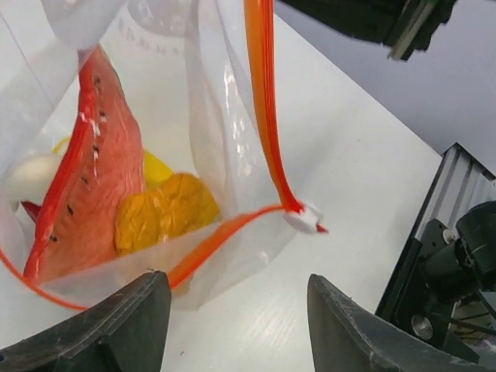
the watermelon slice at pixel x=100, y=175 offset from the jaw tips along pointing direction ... 9.8 cm
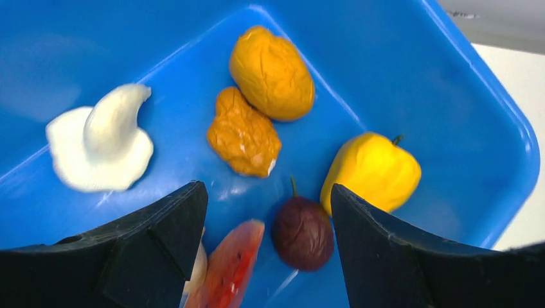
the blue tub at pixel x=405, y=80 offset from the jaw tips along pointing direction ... 12.5 cm
